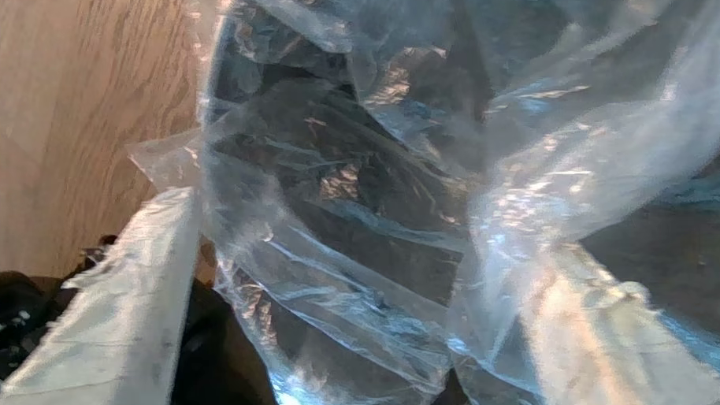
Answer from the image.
Is the spot at pixel (165, 83) or the spot at pixel (69, 247) the nearer one? Return JSON.
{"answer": "spot at pixel (165, 83)"}

So how far away from us is the spot at pixel (40, 170) in this picture? Report lengths in cm. Return JSON.
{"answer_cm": 62.1}

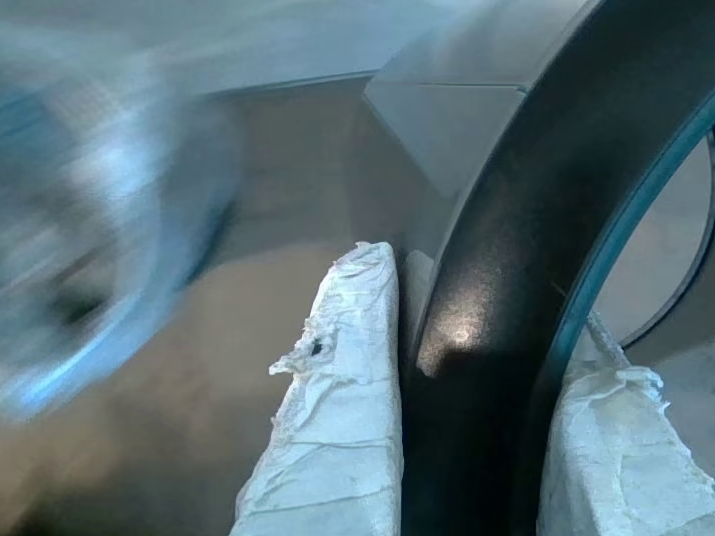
So how far away from us is the spot at pixel (115, 287) in this picture? Report lengths in cm. Return JSON.
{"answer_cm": 40.5}

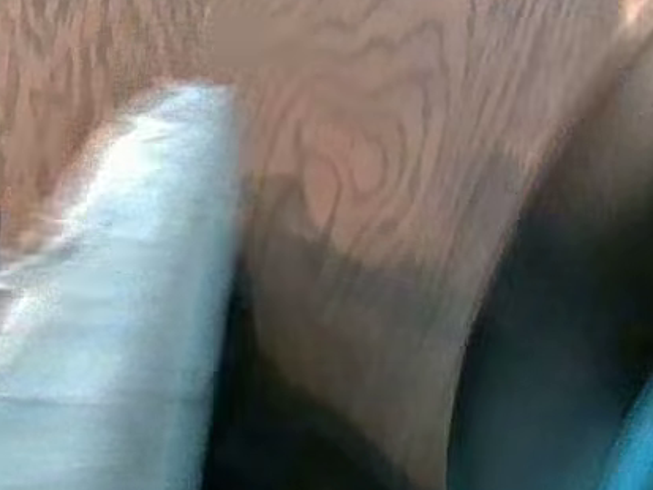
So how far away from us is the spot at pixel (522, 19) in this picture? Report lengths in cm. Return JSON.
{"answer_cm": 43.6}

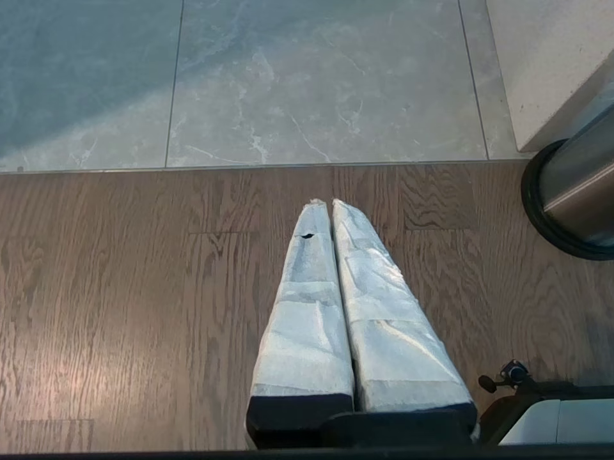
So how far away from us is the spot at pixel (162, 232) in this picture? Report lengths in cm. Return JSON.
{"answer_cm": 74.5}

